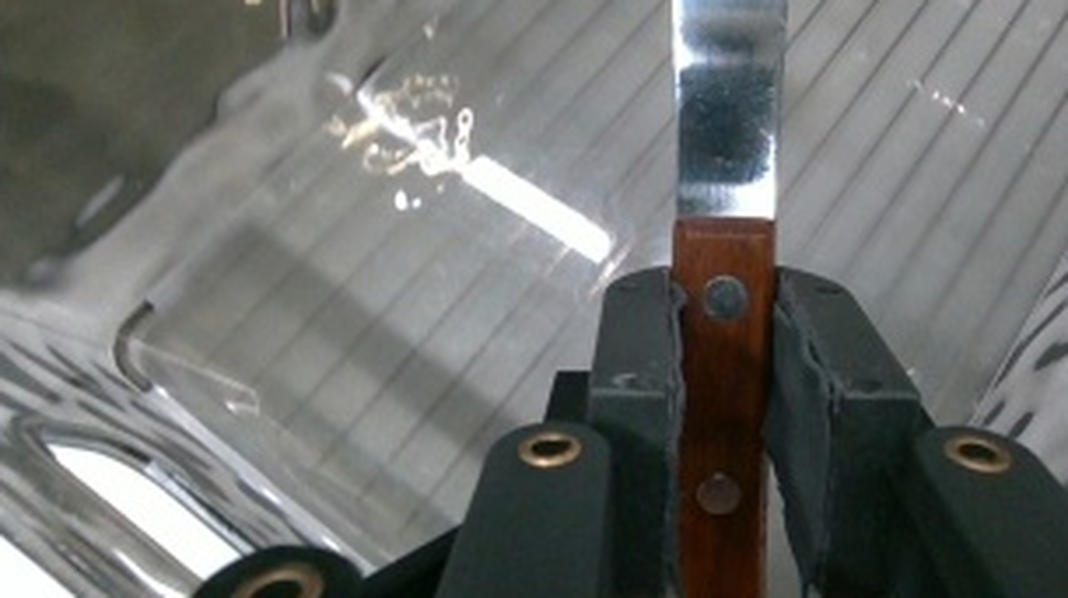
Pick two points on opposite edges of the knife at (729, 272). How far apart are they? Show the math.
Actual size ≈ 1.1 cm
Endpoints: (675, 271), (773, 273)
Size in the image = √((773 − 675)² + (273 − 271)²) = 98 px
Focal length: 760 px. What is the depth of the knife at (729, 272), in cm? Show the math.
Depth = focal length × actual size / size in the image = 760 × 1.1 / 98 = 8.5 cm
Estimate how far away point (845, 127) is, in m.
0.18
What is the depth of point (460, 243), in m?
0.16
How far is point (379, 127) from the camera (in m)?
0.17
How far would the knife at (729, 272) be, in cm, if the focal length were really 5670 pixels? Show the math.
Depth = focal length × actual size / size in the image = 5670 × 1.1 / 98 = 63.6 cm
